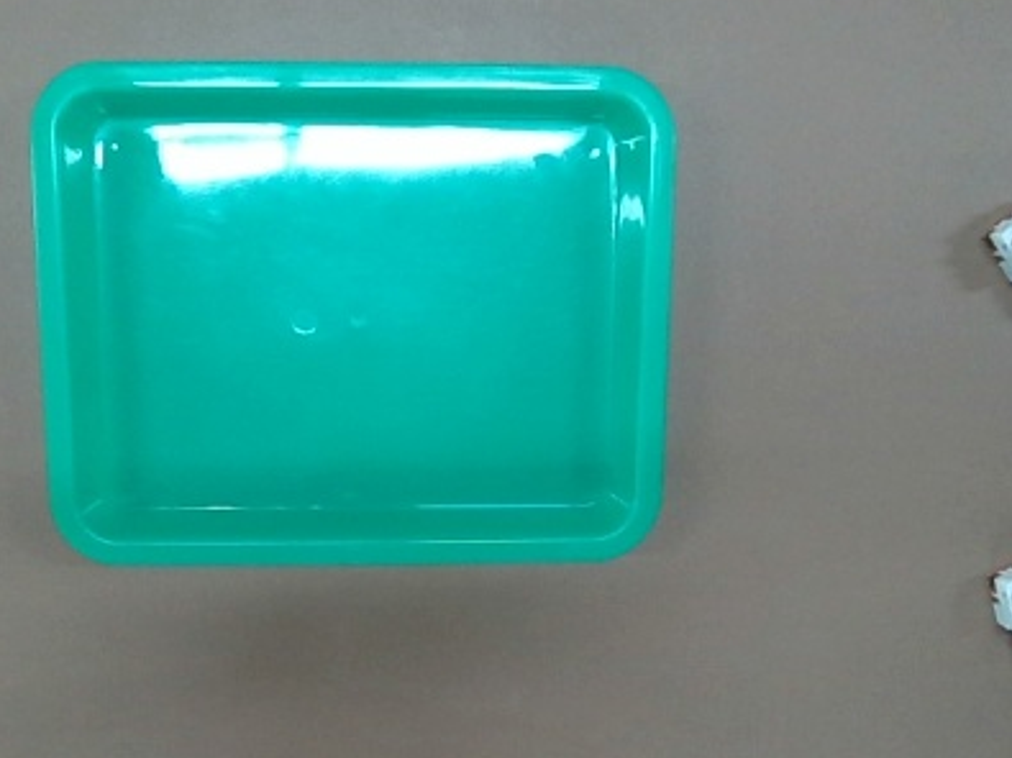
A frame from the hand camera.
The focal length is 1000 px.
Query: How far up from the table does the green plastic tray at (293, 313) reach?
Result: I'd say 0.04m.
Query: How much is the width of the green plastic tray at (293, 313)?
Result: It's about 0.33m across.
